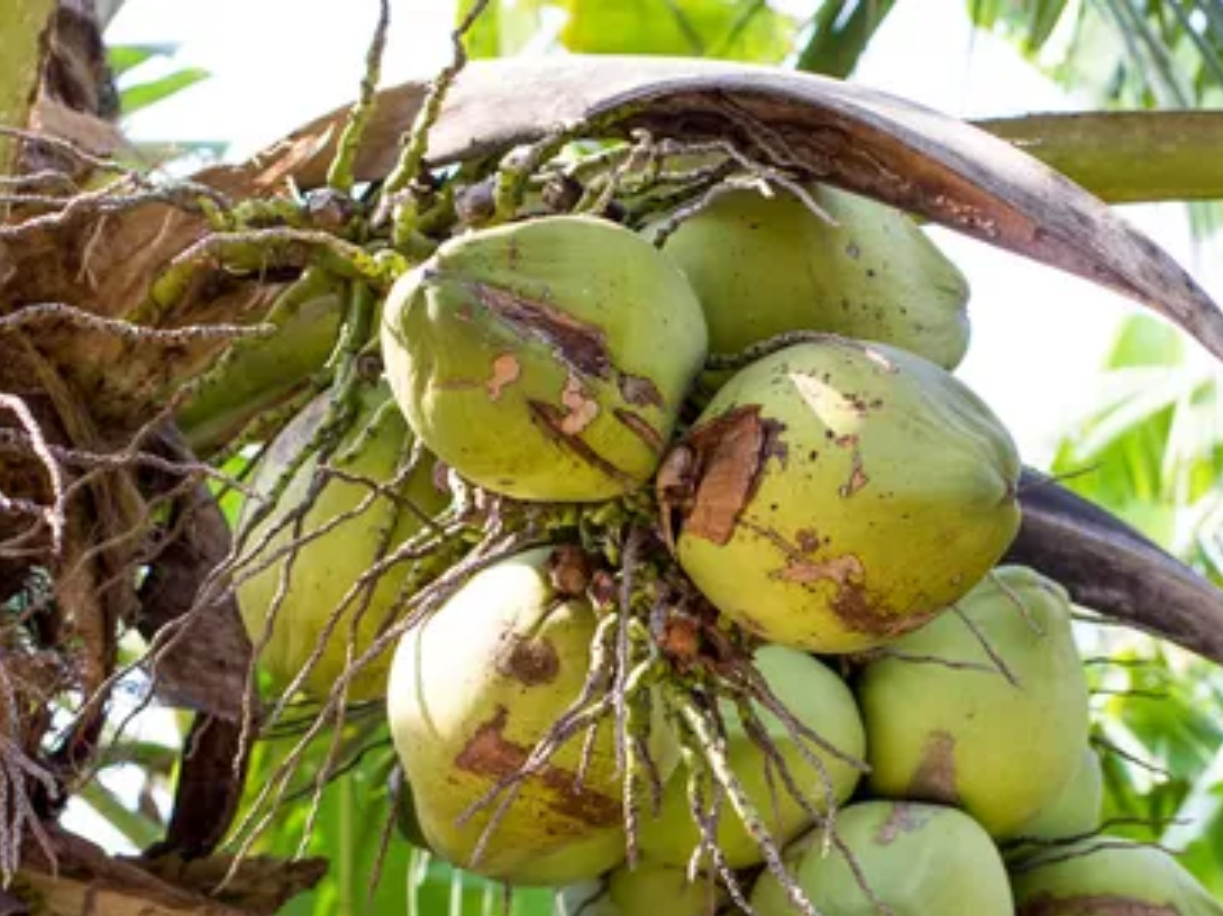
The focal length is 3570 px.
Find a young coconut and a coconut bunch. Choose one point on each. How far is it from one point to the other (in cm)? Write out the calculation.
Young coconut: at (843, 496), depth ≈ 210.7 cm
Coconut bunch: at (742, 671), depth ≈ 220.0 cm
Gap in the image plane ≈ 11.9 cm
Depth gap = 220.0 − 210.7 = 9.3 cm
Distance = √(gap in the image plane² + depth gap²) = √(11.9² + 9.3²) = 15.1 cm
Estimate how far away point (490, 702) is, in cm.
223.4
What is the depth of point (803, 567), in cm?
211.7
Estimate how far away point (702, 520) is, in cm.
212.9
